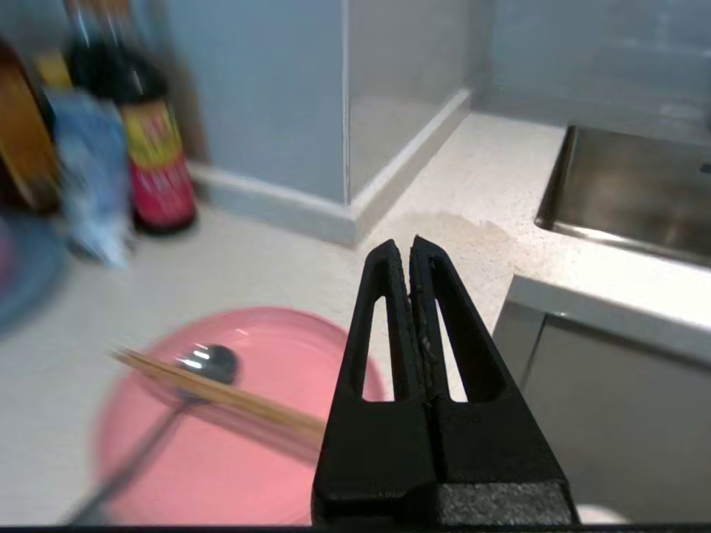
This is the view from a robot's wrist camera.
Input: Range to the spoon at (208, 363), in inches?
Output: 14.9 inches.
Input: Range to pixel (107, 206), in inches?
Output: 19.7 inches.
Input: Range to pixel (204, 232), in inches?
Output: 22.2 inches.
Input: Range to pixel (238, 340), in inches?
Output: 16.1 inches.
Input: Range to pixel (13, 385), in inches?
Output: 16.0 inches.
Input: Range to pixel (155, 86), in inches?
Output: 18.2 inches.
